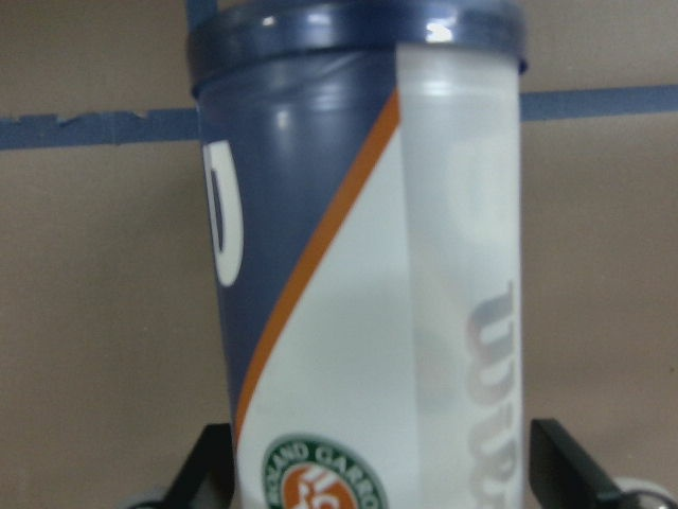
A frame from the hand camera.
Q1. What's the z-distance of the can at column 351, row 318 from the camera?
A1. 9.0 centimetres

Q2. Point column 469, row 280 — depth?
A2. 9.5 centimetres

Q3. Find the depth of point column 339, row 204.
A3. 8.7 centimetres

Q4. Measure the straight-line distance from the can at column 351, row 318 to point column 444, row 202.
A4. 2.7 centimetres

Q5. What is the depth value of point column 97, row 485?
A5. 16.0 centimetres

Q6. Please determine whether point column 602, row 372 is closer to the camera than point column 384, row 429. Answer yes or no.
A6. No

